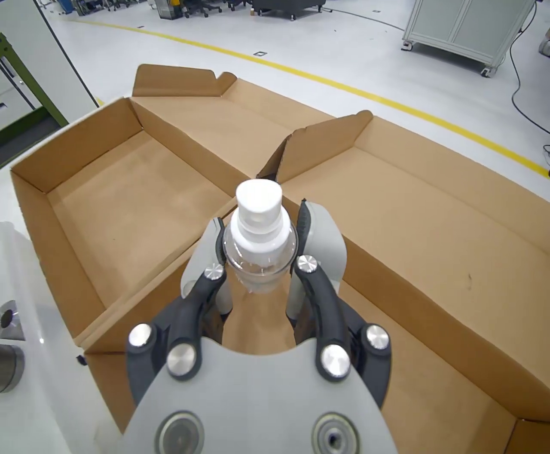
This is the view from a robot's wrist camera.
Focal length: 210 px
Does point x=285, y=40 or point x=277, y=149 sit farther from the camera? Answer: point x=285, y=40
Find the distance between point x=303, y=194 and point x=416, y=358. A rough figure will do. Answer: 194 mm
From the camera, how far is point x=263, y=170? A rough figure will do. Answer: 221 mm
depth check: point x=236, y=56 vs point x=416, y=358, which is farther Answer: point x=236, y=56
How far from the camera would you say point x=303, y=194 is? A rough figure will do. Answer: 215 mm
